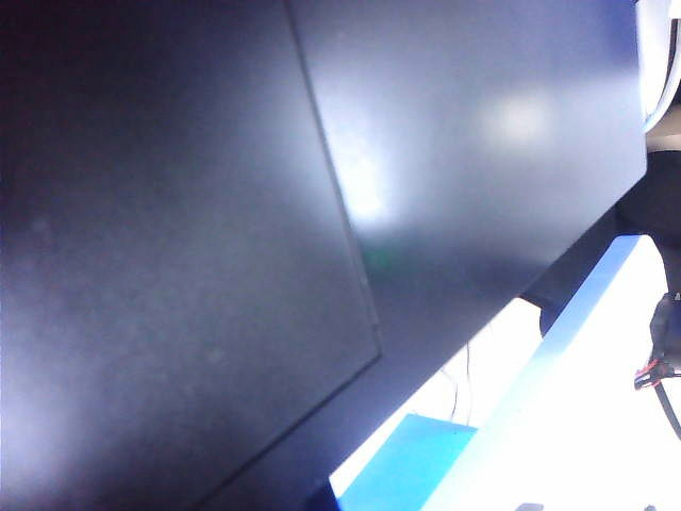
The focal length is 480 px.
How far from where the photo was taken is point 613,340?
36.5 cm

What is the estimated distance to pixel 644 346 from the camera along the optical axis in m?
0.397

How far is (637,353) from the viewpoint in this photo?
389 mm

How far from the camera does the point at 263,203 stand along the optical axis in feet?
0.201
